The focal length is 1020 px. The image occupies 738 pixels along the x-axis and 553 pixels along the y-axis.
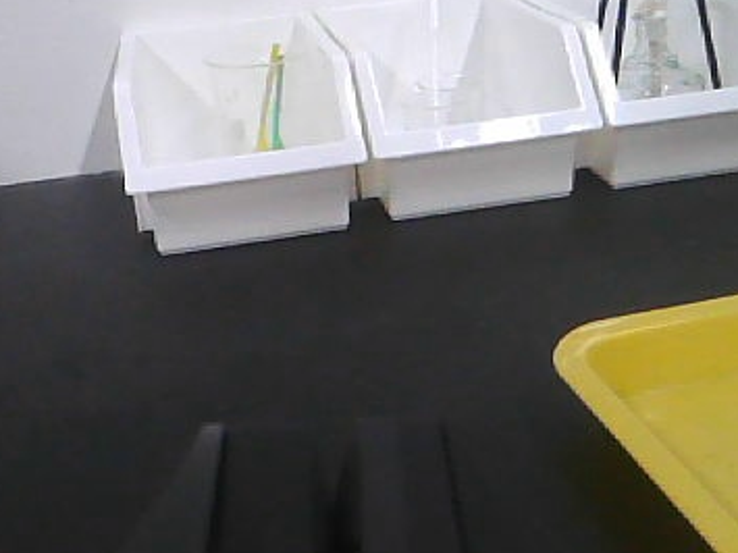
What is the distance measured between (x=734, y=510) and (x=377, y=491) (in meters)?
0.342

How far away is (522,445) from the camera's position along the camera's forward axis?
17.94 inches

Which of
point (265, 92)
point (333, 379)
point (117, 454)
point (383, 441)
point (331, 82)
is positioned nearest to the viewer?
point (383, 441)

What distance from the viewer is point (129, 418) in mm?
500

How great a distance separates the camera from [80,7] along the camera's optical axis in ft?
2.633

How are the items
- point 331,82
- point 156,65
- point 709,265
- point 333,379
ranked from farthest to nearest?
1. point 156,65
2. point 331,82
3. point 709,265
4. point 333,379

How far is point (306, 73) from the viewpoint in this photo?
717mm

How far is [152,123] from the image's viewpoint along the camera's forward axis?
2.384 feet

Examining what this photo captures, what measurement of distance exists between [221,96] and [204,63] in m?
0.030

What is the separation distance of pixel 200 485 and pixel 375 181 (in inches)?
24.04

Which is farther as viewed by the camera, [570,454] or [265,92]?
[265,92]

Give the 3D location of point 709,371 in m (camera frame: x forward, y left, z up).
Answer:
(0.482, -0.157, -0.043)

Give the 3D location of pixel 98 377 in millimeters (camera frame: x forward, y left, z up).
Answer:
(539, 143, -53)

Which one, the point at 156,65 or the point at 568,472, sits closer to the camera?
the point at 568,472

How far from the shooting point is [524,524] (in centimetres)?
40.8

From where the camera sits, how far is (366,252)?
658mm

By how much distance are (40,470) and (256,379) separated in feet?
0.377

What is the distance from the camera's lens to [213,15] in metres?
0.827

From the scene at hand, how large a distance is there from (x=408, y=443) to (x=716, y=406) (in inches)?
15.18

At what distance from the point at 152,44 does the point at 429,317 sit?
0.381m

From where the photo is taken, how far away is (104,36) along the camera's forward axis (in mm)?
815

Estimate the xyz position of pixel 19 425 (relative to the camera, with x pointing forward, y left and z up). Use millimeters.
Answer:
(503, 172, -73)

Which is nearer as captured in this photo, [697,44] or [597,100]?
[597,100]
